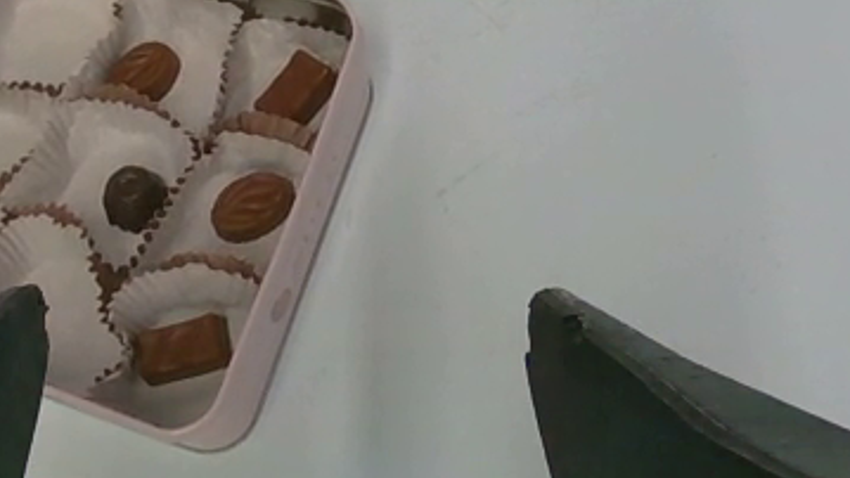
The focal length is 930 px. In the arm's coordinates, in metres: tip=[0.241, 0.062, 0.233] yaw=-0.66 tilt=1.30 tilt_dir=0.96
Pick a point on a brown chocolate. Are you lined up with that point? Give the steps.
Brown chocolate: at (297, 91)
Going straight down, the gripper lands at: (390, 473)
Offset right in the image: about -0.029 m
Offset up in the image: about 0.151 m
Image right, in the arm's axes = (cos(yaw), sin(yaw)) = (cos(-0.66), sin(-0.66)) = (0.790, -0.613)
Image up, in the arm's axes = (-sin(yaw), cos(yaw)) = (0.613, 0.790)
Move = offset right * image right + offset up * image up = -0.029 * (0.790, -0.613) + 0.151 * (0.613, 0.790) = (0.070, 0.137) m
New position = tip + move = (0.241, 0.062) + (0.070, 0.137) = (0.311, 0.199) m
Distance to move = sqrt(0.070^2 + 0.137^2) = 0.154 m
Lined up (within 0.02 m)? 0.154 >= 0.02, so no
